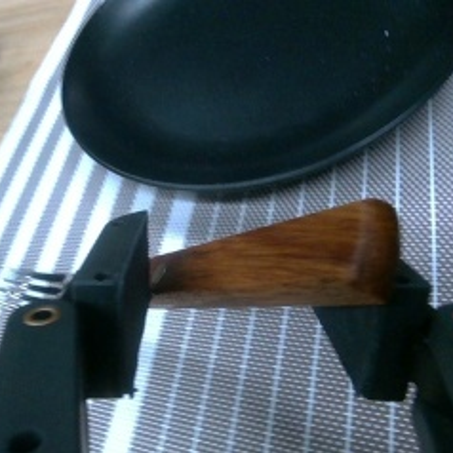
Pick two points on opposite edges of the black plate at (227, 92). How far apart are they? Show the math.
True size ≈ 18.2 cm
Edges: (63, 95), (429, 95)
Size in the image = 429 - 63 = 366 px
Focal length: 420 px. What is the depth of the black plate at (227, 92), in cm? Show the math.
Distance = focal length · true size / size in the image = 420 · 18.2 / 366 = 20.9 cm
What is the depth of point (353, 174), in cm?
18.1
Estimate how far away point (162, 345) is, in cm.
17.2
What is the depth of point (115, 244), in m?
0.090
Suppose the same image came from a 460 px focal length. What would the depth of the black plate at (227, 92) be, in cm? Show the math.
Distance = focal length · true size / size in the image = 460 · 18.2 / 366 = 22.9 cm
